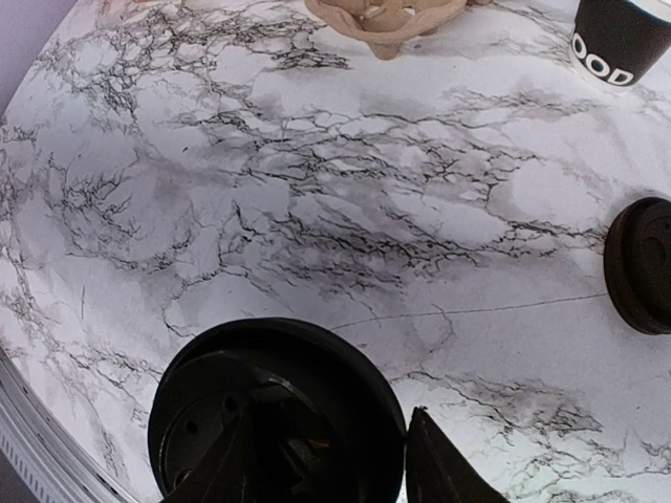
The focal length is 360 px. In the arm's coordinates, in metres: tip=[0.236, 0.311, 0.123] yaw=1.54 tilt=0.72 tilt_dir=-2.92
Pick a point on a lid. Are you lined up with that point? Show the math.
Lid: pixel (636, 254)
Going straight down, the gripper lands at: (330, 431)
Offset right in the image ≈ 0.166 m
Offset up in the image ≈ 0.060 m
Image right, in the arm's axes = (cos(yaw), sin(yaw)) = (cos(1.54), sin(1.54)) = (0.031, 1.000)
Image up, in the arm's axes = (-sin(yaw), cos(yaw)) = (-1.000, 0.031)
Move = offset right * image right + offset up * image up = 0.166 * (0.031, 1.000) + 0.060 * (-1.000, 0.031) = (-0.055, 0.168) m
Goal = tip + move = (0.236, 0.311) + (-0.055, 0.168) = (0.181, 0.479) m
Distance to move = sqrt((-0.055)^2 + 0.168^2) = 0.177 m
Lined up (within 0.02 m)? 0.177 >= 0.02, so no
